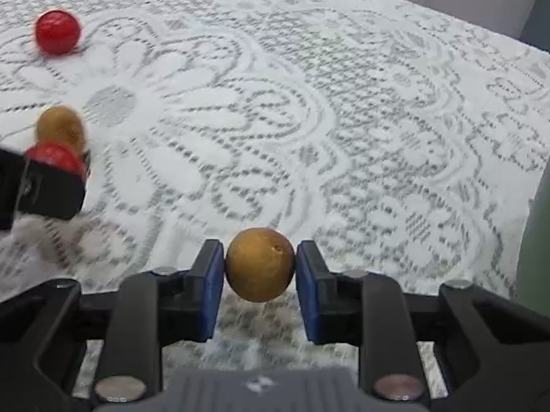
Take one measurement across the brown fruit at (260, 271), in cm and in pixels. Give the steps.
Actual span ≈ 2.4 cm
Opposite edges: (260, 228), (260, 302)
Apparent span = 302 - 228 = 74 px
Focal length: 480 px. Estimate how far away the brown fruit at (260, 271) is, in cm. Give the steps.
Distance from the camera = focal length × actual span / apparent span = 480 × 2.4 / 74 = 15.6 cm
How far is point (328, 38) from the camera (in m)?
0.378
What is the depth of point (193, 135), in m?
0.256
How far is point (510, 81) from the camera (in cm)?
38.9
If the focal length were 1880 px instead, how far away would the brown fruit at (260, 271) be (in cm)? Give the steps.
Distance from the camera = focal length × actual span / apparent span = 1880 × 2.4 / 74 = 61.0 cm
